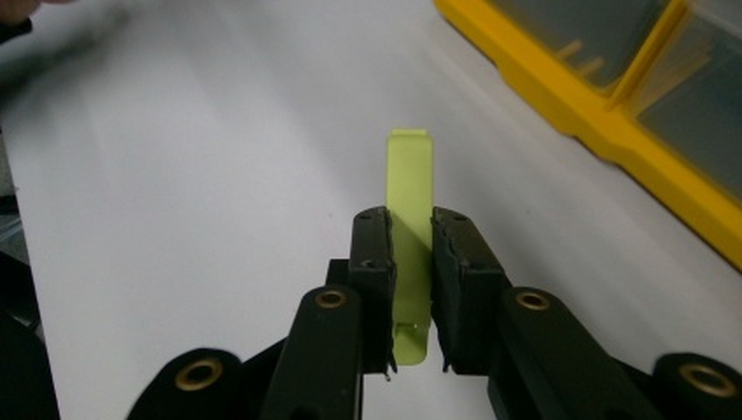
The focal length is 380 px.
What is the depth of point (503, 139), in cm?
21.2
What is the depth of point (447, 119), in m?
0.22
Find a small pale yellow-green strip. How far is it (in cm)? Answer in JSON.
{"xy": [410, 144], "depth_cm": 8.6}
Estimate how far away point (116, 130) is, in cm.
27.0
